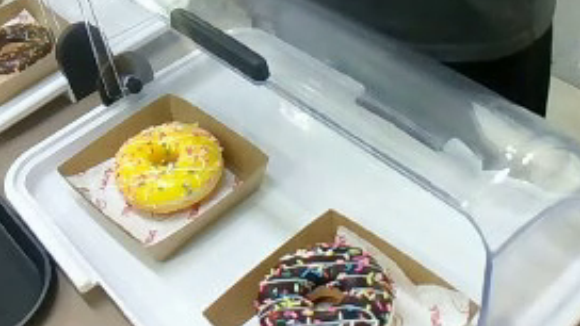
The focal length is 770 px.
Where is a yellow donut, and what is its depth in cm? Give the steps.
Location: (167, 165)
Opposite edges: (116, 169), (222, 169)
Apparent size = 222 - 116 = 106 px
True size ~ 9.2 cm
Depth = focal length * true size / apparent size = 770 * 9.2 / 106 = 66.8 cm
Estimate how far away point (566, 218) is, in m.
0.409
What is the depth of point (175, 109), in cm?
70.0
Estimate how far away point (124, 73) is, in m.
0.702
